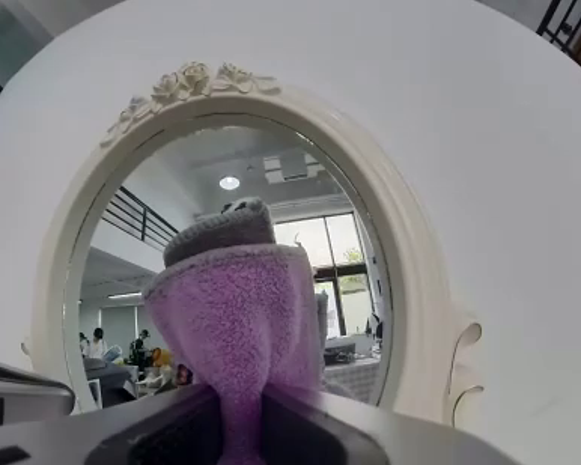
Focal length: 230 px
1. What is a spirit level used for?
Checking whether a surface is level
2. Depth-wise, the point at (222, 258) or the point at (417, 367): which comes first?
The point at (222, 258)
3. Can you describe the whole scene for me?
An oval mirror with a carved, flower-topped frame stands against a plain white background, and your gripper holds a fuzzy cloth in front of it. The mirror reflects a large room with tall windows, an upper-level railing and a round ceiling light. A couple of people and some cluttered tables can be seen in the reflection too.
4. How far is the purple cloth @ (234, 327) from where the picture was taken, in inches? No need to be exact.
Around 3 in
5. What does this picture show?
A gripper is holding a purple cloth up in front of an oval mirror with an ornate cream frame.
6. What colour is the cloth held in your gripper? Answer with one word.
Purple
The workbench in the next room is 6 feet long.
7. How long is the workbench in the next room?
The workbench is 6 feet long.
